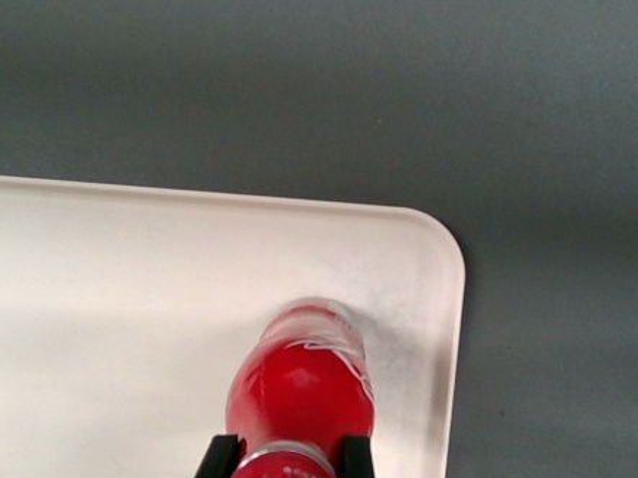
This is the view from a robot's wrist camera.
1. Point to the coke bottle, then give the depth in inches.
[300, 388], 6.4 in
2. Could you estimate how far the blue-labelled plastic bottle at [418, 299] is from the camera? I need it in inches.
Can't see any blue-labelled plastic bottle
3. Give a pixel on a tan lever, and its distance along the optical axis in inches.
Not in the image
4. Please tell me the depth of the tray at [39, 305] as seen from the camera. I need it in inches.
12.2
